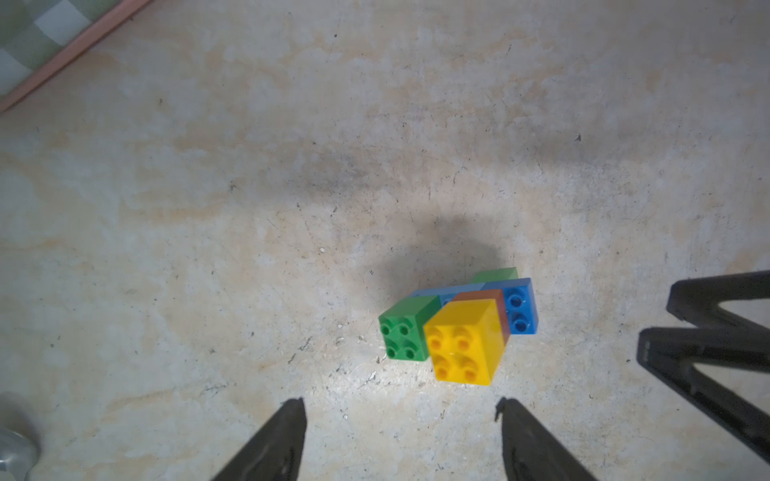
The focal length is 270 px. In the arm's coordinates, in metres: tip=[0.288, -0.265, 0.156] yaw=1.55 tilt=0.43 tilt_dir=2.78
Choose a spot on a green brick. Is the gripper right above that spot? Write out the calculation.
Green brick: pixel (402, 321)
Going straight down, the gripper lands at: (370, 305)
Offset right in the picture ~ 0.015 m
Offset up in the picture ~ 0.007 m, ignoring height (the point only appears below the landing spot because of the viewpoint)
Picture right, in the arm's axes = (cos(yaw), sin(yaw)) = (cos(1.55), sin(1.55)) = (0.021, 1.000)
Picture up, in the arm's axes = (-sin(yaw), cos(yaw)) = (-1.000, 0.021)
Move = offset right * picture right + offset up * picture up = 0.015 * (0.021, 1.000) + 0.007 * (-1.000, 0.021) = (-0.007, 0.015) m
New position = tip + move = (0.288, -0.265) + (-0.007, 0.015) = (0.281, -0.250) m
Distance to move = sqrt((-0.007)**2 + 0.015**2) = 0.017 m
Lined up (within 0.02 m)? 0.017 < 0.02, so yes
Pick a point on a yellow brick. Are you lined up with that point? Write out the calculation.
Yellow brick: pixel (463, 333)
Going straight down, the gripper lands at: (370, 305)
Offset right in the picture ~ 0.040 m
Offset up in the picture ~ 0.011 m, ignoring height (the point only appears below the landing spot because of the viewpoint)
Picture right, in the arm's axes = (cos(yaw), sin(yaw)) = (cos(1.55), sin(1.55)) = (0.021, 1.000)
Picture up, in the arm's axes = (-sin(yaw), cos(yaw)) = (-1.000, 0.021)
Move = offset right * picture right + offset up * picture up = 0.040 * (0.021, 1.000) + 0.011 * (-1.000, 0.021) = (-0.010, 0.040) m
New position = tip + move = (0.288, -0.265) + (-0.010, 0.040) = (0.278, -0.225) m
Distance to move = sqrt((-0.010)**2 + 0.040**2) = 0.041 m
Lined up (within 0.02 m)? 0.041 >= 0.02, so no
